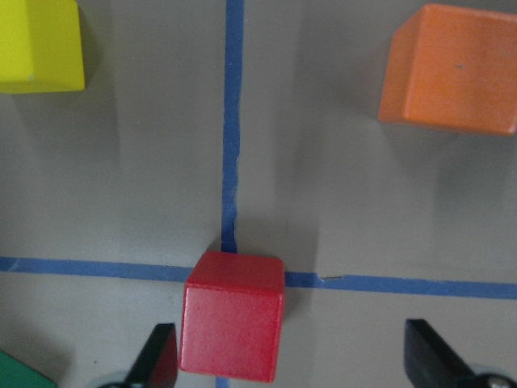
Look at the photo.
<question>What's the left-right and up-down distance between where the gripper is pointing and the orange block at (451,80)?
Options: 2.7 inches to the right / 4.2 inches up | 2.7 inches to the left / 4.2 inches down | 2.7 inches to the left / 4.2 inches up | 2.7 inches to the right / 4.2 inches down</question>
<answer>2.7 inches to the right / 4.2 inches up</answer>
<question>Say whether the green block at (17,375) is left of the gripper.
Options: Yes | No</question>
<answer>Yes</answer>
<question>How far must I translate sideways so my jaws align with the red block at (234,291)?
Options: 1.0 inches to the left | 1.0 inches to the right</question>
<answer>1.0 inches to the left</answer>
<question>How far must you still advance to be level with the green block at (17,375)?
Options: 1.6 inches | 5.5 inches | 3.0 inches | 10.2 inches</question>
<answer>3.0 inches</answer>
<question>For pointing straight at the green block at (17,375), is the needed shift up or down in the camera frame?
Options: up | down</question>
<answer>down</answer>
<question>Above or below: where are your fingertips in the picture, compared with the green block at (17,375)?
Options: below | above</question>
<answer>above</answer>
